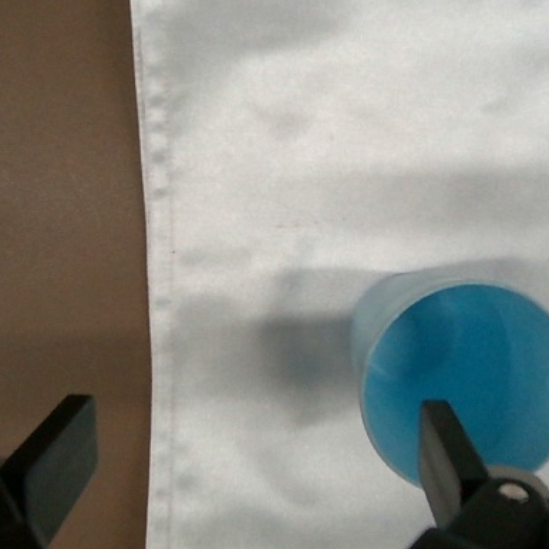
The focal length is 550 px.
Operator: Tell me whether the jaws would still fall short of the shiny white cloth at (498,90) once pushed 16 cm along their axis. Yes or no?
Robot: no
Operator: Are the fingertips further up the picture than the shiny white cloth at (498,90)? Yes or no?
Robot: no
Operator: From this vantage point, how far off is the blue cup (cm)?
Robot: 26.4
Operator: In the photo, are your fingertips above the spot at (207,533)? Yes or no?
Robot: yes
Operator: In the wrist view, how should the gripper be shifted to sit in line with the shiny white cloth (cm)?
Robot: right by 11.0 / up by 11.4
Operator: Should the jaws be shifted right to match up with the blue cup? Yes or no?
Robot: yes
